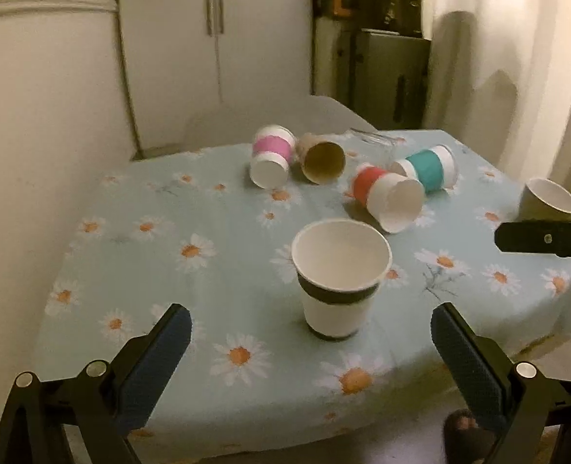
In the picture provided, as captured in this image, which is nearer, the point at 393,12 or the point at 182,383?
the point at 182,383

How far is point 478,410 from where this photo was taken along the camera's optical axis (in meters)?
0.063

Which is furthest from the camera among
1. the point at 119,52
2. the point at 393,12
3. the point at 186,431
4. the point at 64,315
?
the point at 119,52

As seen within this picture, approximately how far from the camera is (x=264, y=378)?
0.233 meters

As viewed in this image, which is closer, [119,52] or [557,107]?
[557,107]

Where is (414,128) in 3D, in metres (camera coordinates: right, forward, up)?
(0.577, 1.222, 0.472)

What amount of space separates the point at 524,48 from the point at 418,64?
0.478 metres

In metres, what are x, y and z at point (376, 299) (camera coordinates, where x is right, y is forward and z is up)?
(0.090, 0.290, -0.069)

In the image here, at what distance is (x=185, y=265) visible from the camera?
13.37 inches

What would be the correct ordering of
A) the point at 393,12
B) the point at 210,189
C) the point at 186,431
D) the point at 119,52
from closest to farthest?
the point at 186,431
the point at 210,189
the point at 393,12
the point at 119,52

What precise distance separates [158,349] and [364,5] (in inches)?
54.39

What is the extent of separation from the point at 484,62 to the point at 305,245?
3.543 feet

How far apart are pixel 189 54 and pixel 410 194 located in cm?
142.9

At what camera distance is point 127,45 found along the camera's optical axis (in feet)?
3.821

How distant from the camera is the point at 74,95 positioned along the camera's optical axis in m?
0.807

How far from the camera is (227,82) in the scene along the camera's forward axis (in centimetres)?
142.5

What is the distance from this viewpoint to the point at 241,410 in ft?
0.696

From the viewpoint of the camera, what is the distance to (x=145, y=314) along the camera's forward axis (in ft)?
0.934

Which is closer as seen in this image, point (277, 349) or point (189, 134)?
point (277, 349)

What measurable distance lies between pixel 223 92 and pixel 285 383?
1537 mm

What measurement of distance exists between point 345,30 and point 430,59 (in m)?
0.396

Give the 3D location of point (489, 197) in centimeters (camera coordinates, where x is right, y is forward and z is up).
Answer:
(34.4, 42.2, 5.7)

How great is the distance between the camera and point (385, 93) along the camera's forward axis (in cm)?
111.9
